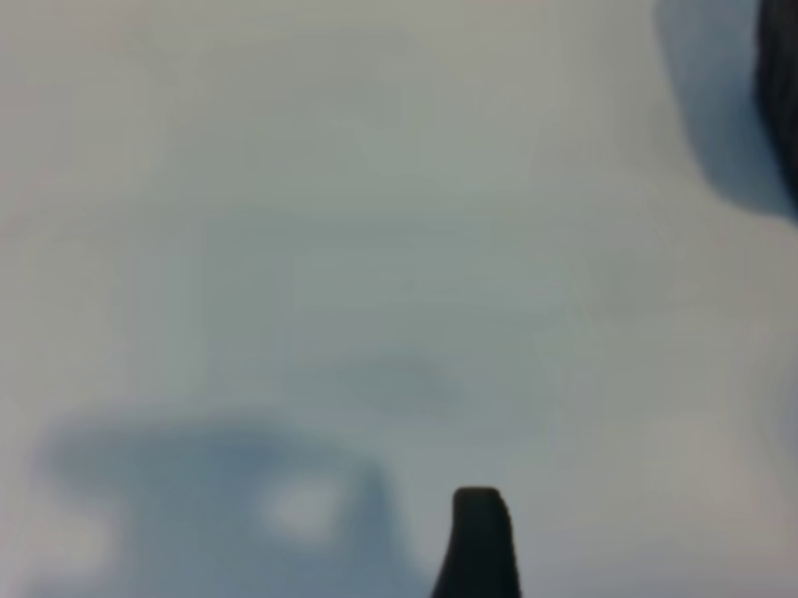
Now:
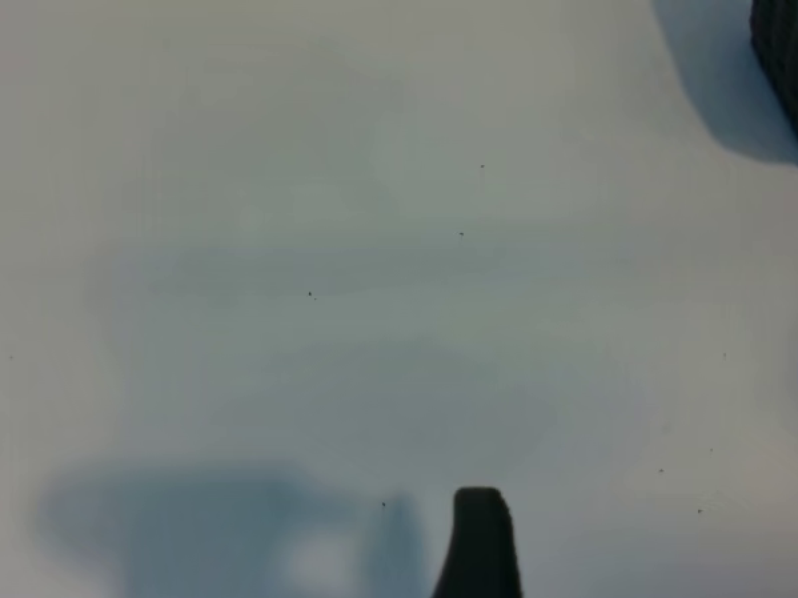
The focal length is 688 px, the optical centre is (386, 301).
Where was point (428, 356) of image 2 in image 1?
[413, 389]
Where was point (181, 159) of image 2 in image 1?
[199, 185]
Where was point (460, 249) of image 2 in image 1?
[450, 290]
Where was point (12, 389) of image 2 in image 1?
[32, 394]
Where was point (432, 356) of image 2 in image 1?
[416, 389]
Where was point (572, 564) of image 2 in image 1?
[527, 591]
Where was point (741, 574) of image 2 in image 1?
out of view
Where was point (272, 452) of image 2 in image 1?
[264, 469]
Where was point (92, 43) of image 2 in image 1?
[122, 66]
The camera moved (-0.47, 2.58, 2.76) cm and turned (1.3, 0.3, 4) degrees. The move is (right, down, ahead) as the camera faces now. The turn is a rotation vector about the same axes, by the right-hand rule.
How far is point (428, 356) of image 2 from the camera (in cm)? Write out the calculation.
Same point in image 1: (413, 389)
Lens distortion: small
Without the rotation = (413, 389) rotated by (-1.3, -0.3, -4) degrees = (416, 403)
Parallax in y = 403 - 356 = 47 px
Pixels from centre = 403 - 301 = 102 px
Depth = (focal length * move down - pixels from centre * move ahead) / parallax = (688 * 2.58 - 102 * 2.76) / 47 = (1775.04 - 281.52) / 47 = 1493.52 / 47 = 31.8 cm
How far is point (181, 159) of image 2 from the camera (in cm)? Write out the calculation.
Same point in image 1: (199, 185)
Lens distortion: small
Without the rotation = (199, 185) rotated by (-1.3, -0.3, -4) degrees = (189, 214)
Parallax in y = 214 - 159 = 55 px
Pixels from centre = 214 - 301 = -87 px
Depth = (focal length * move down - pixels from centre * move ahead) / parallax = (688 * 2.58 - (-87) * 2.76) / 55 = (1775.04 - (-240.12)) / 55 = 2015.16 / 55 = 36.6 cm
